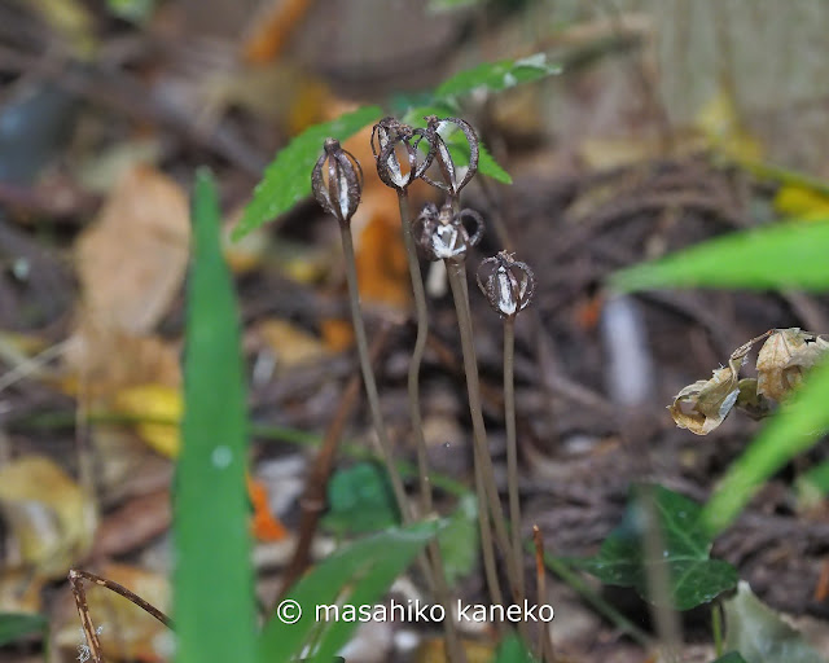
Give the depth of the plant stalk @ [477, 413] relative to the camera. A rough figure will do. Reply in plain English. The camera is separated from the plant stalk @ [477, 413] by 33 cm.
So how far is the ivy leaf @ [674, 554] from the plant stalk @ [477, 413]? A rough figure will do. Reply in plain English. Taking depth into account, the ivy leaf @ [674, 554] and the plant stalk @ [477, 413] are 8 cm apart.
Let me check the distance from the dried seed capsule @ [337, 181] to pixel [443, 420]. A rough figure will do. Reply in plain English. As the crow flies, the dried seed capsule @ [337, 181] to pixel [443, 420] is 23 cm.
Please determine how far apart pixel [206, 316] and pixel [772, 264] are. A rough figure will do. Reply in plain English. The segment joining pixel [206, 316] and pixel [772, 264] has a length of 10 cm.
Between the dried seed capsule @ [337, 181] and the ivy leaf @ [674, 554], which is at greater depth? Reply in plain English. For the dried seed capsule @ [337, 181] versus the ivy leaf @ [674, 554], the deeper object is the ivy leaf.
What's the camera depth reading for pixel [772, 264]? A rough figure will do. Reply in plain English. From where the picture was taken, pixel [772, 264] is about 23 cm away.
